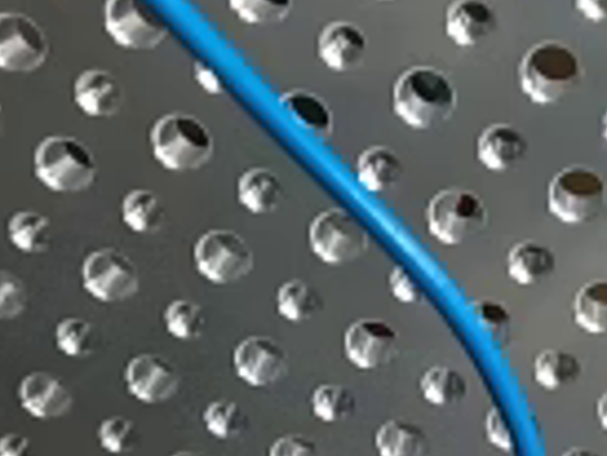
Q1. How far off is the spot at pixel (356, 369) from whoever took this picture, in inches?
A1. 9.0 inches

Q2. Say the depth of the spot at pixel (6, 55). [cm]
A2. 22.4 centimeters

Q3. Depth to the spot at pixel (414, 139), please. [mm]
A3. 211 millimeters

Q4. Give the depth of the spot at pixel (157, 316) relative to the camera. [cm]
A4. 23.5 centimeters

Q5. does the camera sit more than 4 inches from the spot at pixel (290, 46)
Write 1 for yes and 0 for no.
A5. 1

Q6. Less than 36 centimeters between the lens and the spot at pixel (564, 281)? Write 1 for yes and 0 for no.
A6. 1

